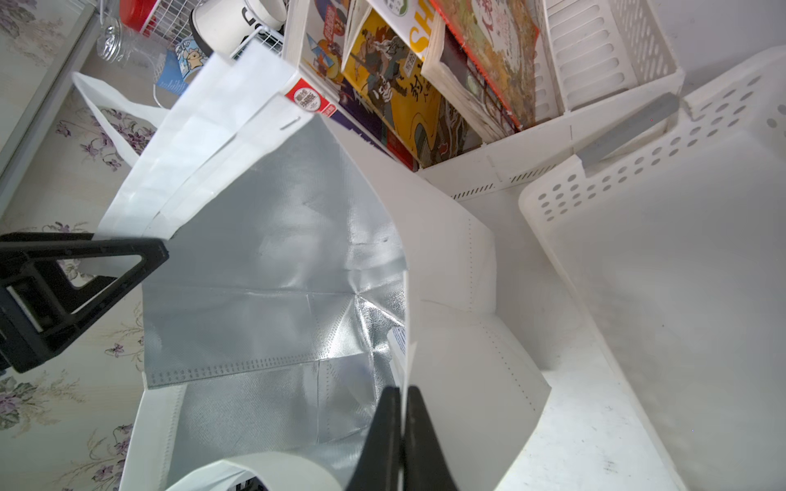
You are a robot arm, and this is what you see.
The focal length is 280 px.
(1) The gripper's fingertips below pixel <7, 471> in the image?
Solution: no
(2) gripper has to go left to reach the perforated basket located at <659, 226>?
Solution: no
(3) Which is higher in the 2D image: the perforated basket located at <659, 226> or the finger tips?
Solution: the perforated basket located at <659, 226>
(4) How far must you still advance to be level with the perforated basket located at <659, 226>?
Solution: approximately 18.7 cm
